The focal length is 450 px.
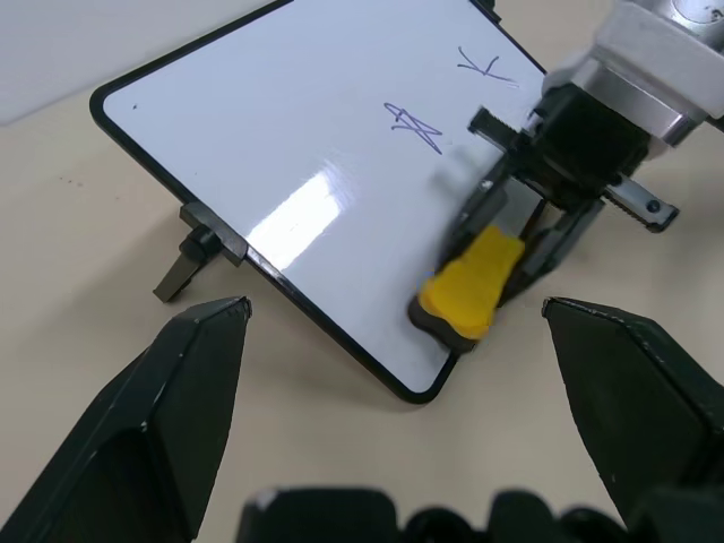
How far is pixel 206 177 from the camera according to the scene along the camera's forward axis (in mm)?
187

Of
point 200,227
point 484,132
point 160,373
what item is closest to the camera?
point 160,373

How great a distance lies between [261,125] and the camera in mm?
209

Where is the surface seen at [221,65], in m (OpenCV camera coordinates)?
(-0.067, -0.100, 0.210)

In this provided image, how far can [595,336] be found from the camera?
8.4cm

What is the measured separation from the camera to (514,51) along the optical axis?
331 mm

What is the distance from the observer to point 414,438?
0.617 ft

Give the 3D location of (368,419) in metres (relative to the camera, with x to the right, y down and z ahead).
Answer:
(0.002, 0.064, 0.196)

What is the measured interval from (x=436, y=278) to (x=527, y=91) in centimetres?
19.4

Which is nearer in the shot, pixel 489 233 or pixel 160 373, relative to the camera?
pixel 160 373

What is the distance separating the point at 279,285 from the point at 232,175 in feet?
0.173

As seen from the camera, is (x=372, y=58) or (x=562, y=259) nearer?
(x=562, y=259)

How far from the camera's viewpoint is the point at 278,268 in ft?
0.621

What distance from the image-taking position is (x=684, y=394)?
0.206 ft

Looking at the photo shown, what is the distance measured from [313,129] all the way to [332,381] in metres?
0.124

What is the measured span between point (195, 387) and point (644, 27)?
174mm

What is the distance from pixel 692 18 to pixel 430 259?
0.142m

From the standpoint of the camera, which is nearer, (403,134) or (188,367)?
(188,367)

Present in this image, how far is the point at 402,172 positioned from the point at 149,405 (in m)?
0.198

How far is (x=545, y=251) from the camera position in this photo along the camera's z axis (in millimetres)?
203

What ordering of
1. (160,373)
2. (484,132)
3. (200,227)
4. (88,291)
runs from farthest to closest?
(88,291)
(484,132)
(200,227)
(160,373)

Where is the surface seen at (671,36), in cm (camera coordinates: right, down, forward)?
(10.0, -7.8, 14.3)

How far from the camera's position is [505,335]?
8.60 inches
